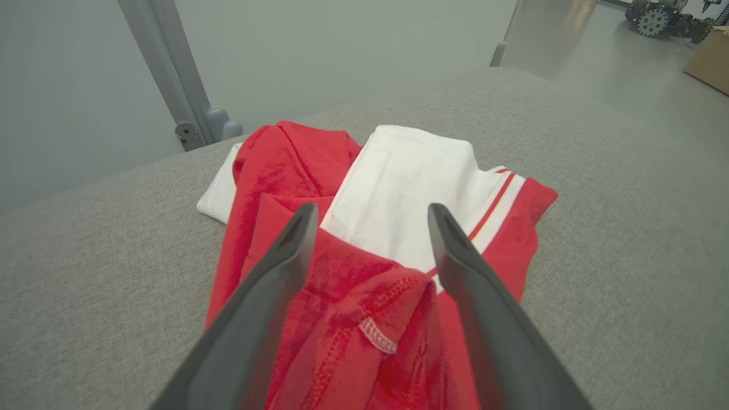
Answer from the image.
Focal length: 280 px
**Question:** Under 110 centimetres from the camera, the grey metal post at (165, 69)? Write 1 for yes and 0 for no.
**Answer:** 1

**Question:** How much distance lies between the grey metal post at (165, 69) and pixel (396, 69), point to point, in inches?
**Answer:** The distance is about 21.3 inches.

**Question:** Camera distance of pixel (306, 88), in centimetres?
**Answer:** Roughly 64.5 centimetres.

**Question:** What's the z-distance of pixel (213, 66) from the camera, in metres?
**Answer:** Roughly 0.507 metres from the viewpoint.

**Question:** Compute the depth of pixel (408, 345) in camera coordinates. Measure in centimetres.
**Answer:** 12.1 centimetres, roughly.

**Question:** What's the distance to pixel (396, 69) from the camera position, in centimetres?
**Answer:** I'd estimate 76.8 centimetres.

